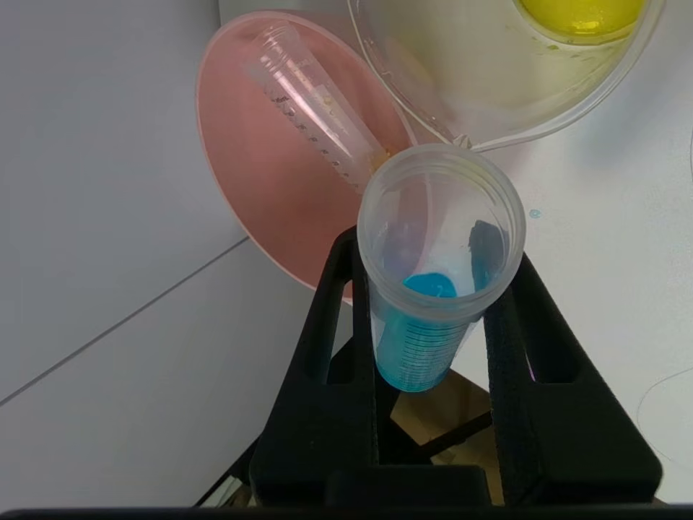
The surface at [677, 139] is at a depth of 186 mm.
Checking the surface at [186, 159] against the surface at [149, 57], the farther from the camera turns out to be the surface at [186, 159].
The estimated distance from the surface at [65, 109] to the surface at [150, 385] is 273 mm.
